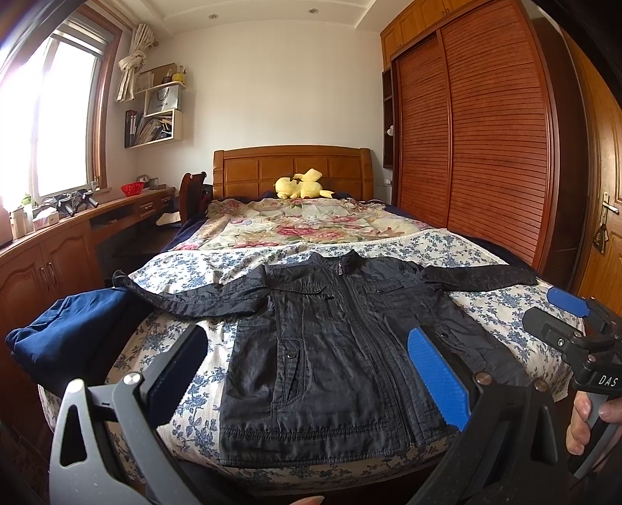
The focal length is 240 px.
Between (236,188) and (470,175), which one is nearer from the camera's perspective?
(470,175)

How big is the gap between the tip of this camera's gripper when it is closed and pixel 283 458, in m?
0.226

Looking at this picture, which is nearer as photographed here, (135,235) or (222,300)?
(222,300)

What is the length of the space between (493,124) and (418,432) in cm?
122.3

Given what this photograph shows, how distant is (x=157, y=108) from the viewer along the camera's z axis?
58.89 inches

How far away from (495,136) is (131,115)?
2.664m

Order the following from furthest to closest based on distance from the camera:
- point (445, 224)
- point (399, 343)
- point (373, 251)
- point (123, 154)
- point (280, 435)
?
1. point (123, 154)
2. point (445, 224)
3. point (373, 251)
4. point (399, 343)
5. point (280, 435)

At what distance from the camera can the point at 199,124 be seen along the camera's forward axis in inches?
70.90

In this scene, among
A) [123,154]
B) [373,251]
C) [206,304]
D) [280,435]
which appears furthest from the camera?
[123,154]

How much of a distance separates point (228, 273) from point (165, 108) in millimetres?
1872

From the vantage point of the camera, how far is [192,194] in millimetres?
1413

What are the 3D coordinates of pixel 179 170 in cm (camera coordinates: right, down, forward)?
(-124.0, -83.6, 192.6)

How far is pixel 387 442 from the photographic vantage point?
22.8 centimetres

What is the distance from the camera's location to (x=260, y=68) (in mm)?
1683

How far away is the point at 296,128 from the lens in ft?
6.427

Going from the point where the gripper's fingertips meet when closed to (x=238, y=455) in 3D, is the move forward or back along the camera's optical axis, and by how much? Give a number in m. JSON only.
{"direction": "forward", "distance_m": 0.070}

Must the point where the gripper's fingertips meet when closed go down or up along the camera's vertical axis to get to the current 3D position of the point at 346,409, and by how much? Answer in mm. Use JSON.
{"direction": "down", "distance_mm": 166}

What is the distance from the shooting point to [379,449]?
0.223 meters

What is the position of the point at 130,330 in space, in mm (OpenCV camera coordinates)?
(-398, 162, 406)

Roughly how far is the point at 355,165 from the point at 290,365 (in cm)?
205.1

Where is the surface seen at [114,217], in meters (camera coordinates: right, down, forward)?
(-1.214, -0.257, 1.112)

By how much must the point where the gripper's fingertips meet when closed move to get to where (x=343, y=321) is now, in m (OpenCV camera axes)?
(0.073, 0.101, 0.364)

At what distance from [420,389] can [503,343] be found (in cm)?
25.4

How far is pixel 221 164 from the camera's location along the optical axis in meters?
1.913

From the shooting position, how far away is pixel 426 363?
8.5 cm

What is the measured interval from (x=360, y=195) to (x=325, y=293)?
169.3cm
